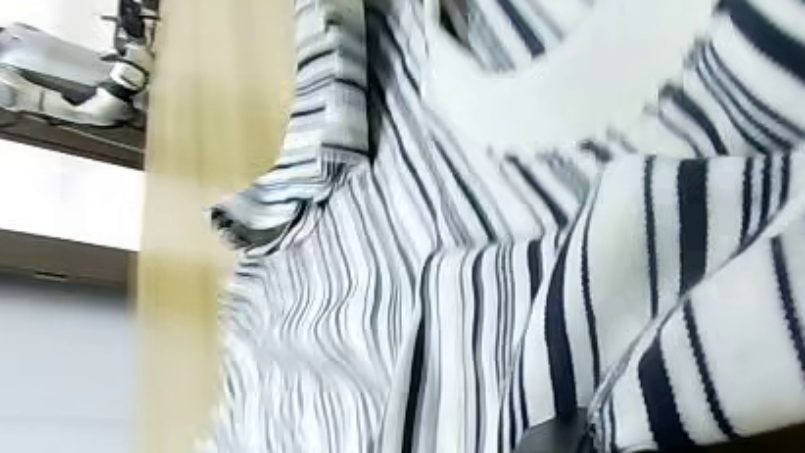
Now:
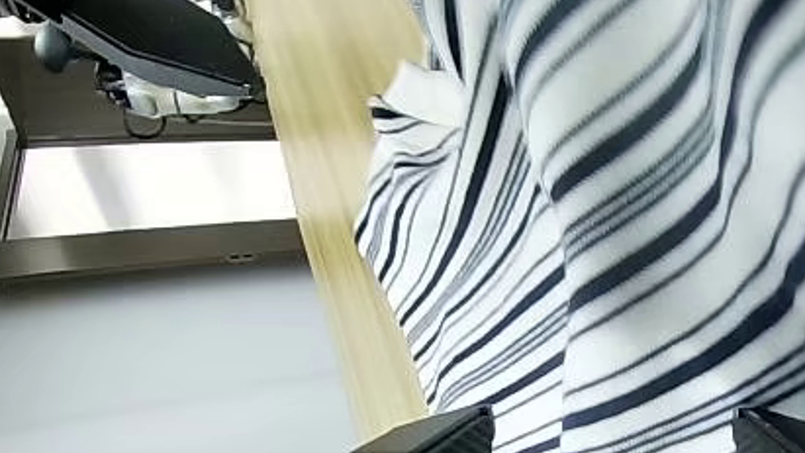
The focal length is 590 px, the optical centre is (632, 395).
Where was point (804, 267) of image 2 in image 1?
moved
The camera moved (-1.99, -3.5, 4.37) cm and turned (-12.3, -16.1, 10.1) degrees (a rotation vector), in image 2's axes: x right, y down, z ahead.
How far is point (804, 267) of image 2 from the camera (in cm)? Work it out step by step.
Same point in image 1: it moved, so can't triangulate
Depth by eye ≈ 8.3 cm
